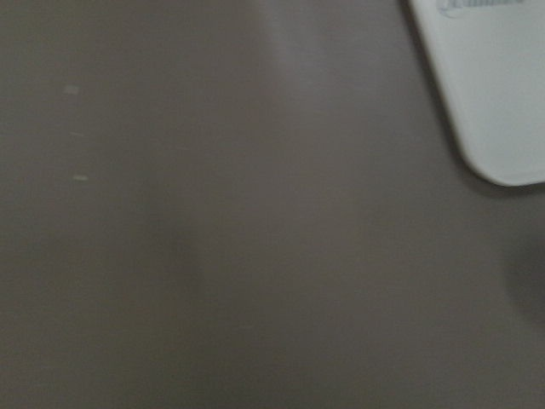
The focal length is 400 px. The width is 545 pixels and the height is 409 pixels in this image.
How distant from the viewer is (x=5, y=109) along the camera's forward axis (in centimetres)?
28.6

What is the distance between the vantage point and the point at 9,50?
29.3 centimetres

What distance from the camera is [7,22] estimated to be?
11.67 inches

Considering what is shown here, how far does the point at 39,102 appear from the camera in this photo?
29.0cm

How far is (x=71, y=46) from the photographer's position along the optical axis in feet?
0.987
